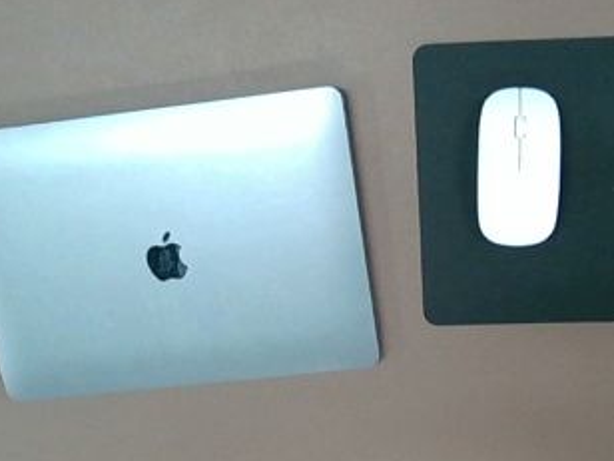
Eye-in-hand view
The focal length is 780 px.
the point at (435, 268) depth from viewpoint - 0.578 m
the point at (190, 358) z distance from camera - 0.623 m
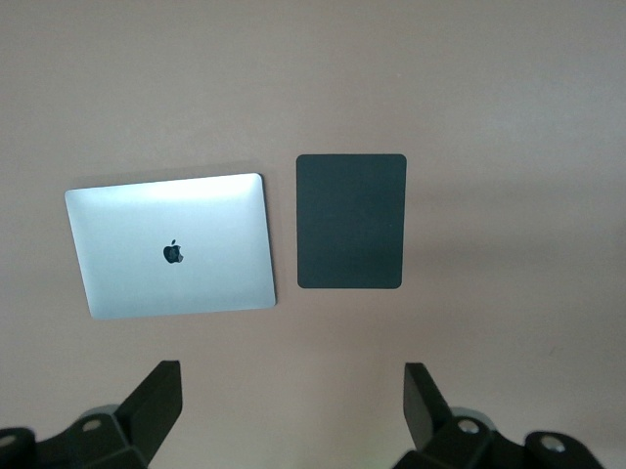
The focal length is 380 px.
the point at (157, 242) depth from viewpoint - 0.585 m
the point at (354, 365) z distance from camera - 0.630 m
